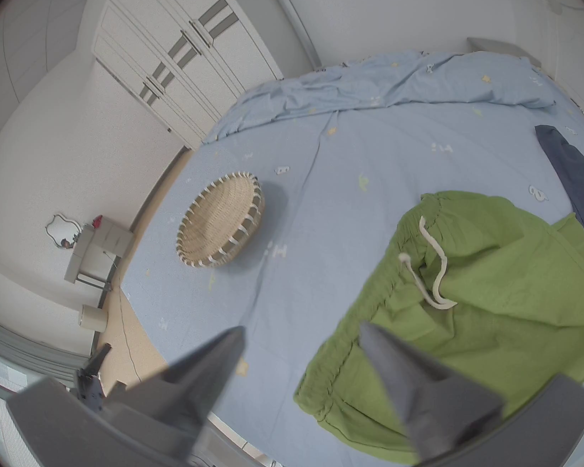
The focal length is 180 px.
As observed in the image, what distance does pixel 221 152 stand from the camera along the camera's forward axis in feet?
2.644

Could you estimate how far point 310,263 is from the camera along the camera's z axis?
1.091 feet

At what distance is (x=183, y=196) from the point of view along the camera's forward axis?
2.542 ft

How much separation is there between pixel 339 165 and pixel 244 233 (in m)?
0.267

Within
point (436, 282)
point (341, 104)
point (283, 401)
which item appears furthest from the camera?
point (341, 104)

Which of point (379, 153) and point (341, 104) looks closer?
point (379, 153)

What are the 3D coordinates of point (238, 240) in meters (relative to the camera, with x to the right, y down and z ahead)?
(-0.103, 0.013, 0.348)

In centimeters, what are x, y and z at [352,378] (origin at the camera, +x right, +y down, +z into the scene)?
(8.1, 19.6, 20.2)

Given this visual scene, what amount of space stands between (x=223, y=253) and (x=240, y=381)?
0.245 meters

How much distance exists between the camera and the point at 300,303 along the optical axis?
0.306 m

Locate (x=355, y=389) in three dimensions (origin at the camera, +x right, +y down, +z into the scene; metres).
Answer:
(0.084, 0.211, 0.194)

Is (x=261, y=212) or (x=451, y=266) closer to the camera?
(x=451, y=266)

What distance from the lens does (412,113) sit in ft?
1.284

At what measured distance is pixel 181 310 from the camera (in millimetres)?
434

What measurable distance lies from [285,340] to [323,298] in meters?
0.098

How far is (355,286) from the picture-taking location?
0.909ft

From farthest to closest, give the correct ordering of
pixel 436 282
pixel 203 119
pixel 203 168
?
pixel 203 119
pixel 203 168
pixel 436 282

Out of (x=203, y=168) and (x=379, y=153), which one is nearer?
(x=379, y=153)

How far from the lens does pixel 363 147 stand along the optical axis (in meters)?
0.408

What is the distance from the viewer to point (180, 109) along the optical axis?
141.1cm

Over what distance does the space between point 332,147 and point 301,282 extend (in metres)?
0.353

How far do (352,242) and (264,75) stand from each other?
4.193 feet

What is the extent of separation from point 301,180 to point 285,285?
0.256 m
